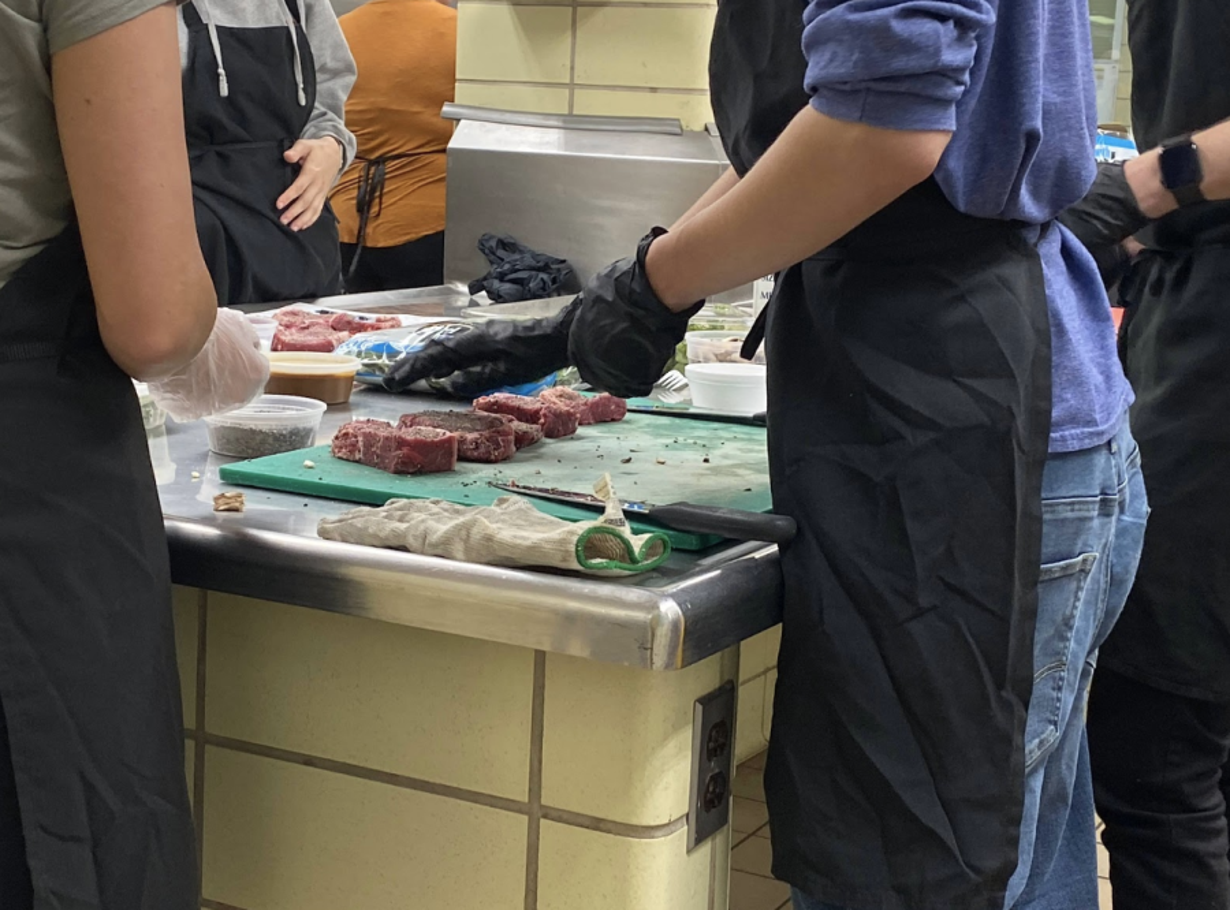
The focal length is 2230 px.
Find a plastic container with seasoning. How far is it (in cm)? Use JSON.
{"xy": [265, 426], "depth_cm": 199.7}
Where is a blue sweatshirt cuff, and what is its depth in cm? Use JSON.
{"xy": [886, 109], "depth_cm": 152.7}
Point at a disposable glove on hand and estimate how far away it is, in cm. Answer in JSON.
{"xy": [489, 355], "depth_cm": 205.2}
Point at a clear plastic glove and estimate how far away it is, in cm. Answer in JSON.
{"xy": [216, 373], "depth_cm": 177.9}
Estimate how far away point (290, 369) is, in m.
2.251
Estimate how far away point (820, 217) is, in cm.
158.9
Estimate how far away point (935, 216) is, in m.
1.635
